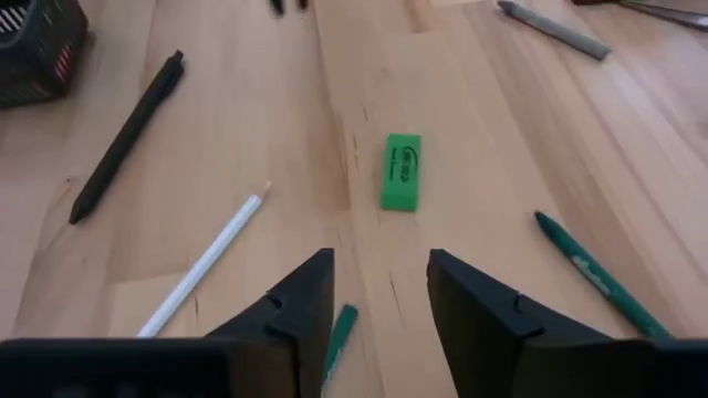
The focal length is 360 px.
(1) Gripper needs to go left or right to reach the black pen at pixel (124, 138)?
Solution: Confirmed: left.
(2) Which way is the white pencil at pixel (205, 266) from the hand, and how far along each of the hand's axes? Round it.
Solution: Shift 9 cm left, 4 cm down and 7 cm forward.
(3) Operator question: how far should I jog the arm left/right and up/down to center on the green pen at pixel (597, 276)? Round it.
Solution: Correction is 11 cm right and 4 cm down.
(4) Is the tool tip left of the green eraser at pixel (402, 173)? Reply YES or NO.
Solution: YES
(5) What is the projected distance from the fingertips to the green eraser at pixel (402, 173) along the approach direction? Round it.
Solution: 10 cm in the pointing direction.
